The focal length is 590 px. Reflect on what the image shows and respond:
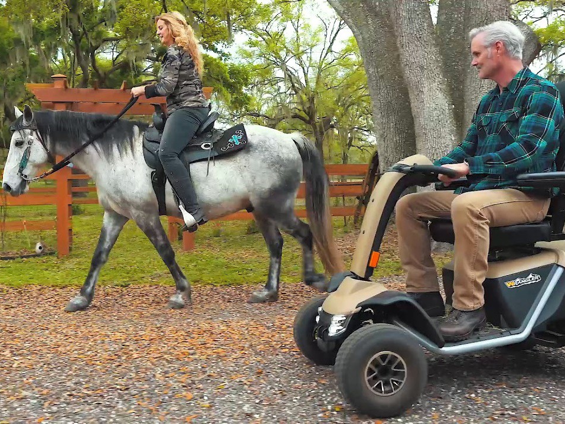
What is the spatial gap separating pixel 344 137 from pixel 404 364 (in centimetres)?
2025

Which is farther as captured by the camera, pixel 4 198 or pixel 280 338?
pixel 4 198

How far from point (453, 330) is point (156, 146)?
11.1ft

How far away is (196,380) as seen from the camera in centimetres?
344

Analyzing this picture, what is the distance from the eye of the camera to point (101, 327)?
4850mm

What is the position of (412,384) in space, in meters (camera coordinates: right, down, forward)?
(0.63, 0.84, 2.87)

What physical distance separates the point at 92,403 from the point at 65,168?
6344 mm

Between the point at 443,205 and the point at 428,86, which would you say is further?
the point at 428,86

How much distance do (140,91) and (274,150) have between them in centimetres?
137

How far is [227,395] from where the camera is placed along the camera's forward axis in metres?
3.20

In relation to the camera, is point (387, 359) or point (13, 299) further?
point (13, 299)

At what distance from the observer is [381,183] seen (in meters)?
3.18

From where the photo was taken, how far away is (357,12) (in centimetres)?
813

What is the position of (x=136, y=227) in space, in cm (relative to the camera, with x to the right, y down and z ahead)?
(-327, 35, 1318)

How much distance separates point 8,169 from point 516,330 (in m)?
4.66

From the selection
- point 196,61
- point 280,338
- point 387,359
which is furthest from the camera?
point 196,61

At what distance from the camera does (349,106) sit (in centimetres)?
2380

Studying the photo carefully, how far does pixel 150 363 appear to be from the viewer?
3763 millimetres

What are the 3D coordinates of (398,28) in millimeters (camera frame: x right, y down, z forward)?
(1484, -2358, 7560)

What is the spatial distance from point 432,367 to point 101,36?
1918 centimetres

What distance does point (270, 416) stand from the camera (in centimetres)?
291

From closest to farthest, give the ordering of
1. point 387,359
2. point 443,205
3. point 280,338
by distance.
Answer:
point 387,359 < point 443,205 < point 280,338

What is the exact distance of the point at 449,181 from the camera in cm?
333
